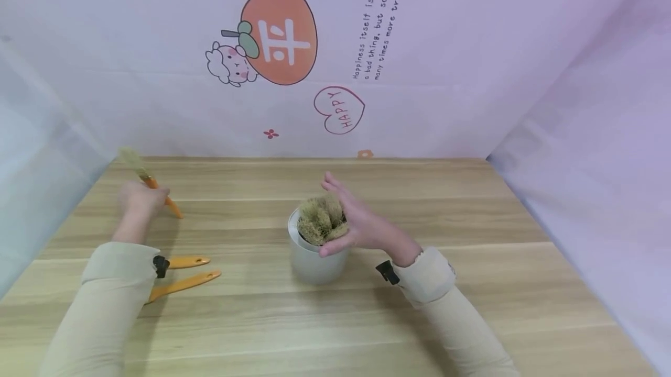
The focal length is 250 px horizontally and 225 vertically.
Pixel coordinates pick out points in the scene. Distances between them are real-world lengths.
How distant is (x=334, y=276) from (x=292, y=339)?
122 millimetres

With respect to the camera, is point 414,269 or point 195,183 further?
point 195,183

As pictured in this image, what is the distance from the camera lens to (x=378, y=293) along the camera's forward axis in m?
0.429

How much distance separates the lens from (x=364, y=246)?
1.072 ft

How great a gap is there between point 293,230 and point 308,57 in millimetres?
334

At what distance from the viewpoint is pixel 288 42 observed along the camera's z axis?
417mm

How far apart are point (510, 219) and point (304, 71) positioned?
56.1 cm

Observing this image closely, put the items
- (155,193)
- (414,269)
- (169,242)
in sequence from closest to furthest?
(414,269), (155,193), (169,242)

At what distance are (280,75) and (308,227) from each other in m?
0.333

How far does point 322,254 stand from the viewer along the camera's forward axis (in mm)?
310

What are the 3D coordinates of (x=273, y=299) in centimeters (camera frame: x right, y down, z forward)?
(-9.1, 20.7, 41.3)

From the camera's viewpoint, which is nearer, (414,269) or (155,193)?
(414,269)

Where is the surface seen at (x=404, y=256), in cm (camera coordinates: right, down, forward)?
(9.5, 9.7, 31.5)

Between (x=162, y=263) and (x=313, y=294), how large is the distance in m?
0.239

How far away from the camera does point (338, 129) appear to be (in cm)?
59.0

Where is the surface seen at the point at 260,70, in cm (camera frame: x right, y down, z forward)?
(-12.6, -24.0, 45.6)

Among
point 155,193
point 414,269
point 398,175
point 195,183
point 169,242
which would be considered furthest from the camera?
point 398,175

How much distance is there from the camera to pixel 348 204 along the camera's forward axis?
1.129 ft

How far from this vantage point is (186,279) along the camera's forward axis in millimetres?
423

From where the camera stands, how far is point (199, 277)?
425 millimetres

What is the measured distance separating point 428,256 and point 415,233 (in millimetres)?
223

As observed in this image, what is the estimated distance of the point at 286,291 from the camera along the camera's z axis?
42.4cm
